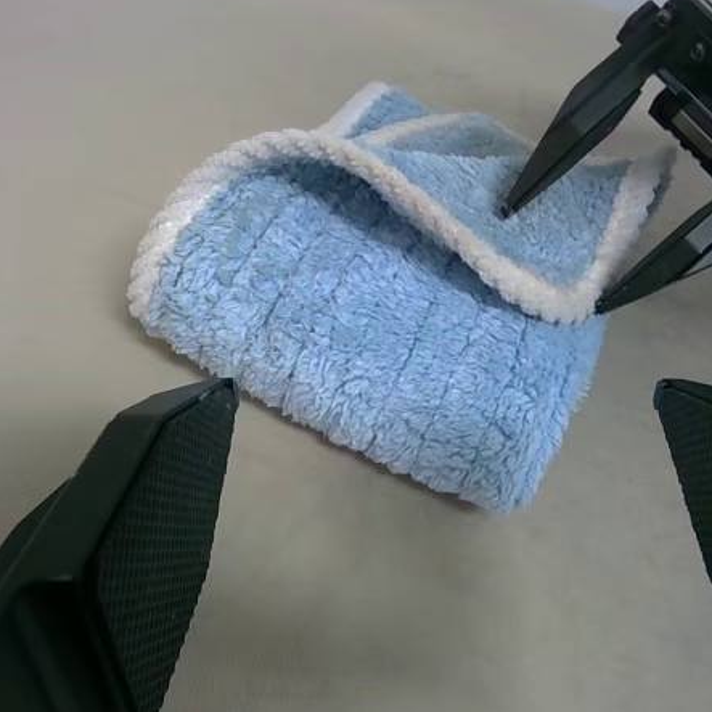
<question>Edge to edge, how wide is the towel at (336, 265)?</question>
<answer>12.3 centimetres</answer>
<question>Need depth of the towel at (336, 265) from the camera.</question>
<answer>17.1 centimetres</answer>
